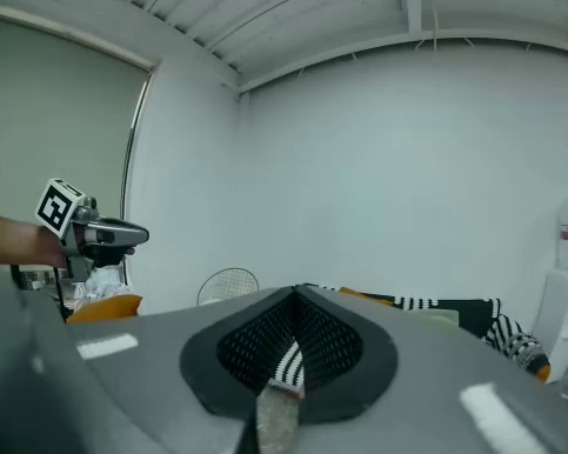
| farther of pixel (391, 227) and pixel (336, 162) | Pixel (336, 162). |
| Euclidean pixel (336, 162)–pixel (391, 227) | 0.8 meters. |
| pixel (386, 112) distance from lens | 1.3 meters. |
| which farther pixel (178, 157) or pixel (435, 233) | Pixel (178, 157). |
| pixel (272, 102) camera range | 2.0 meters. |
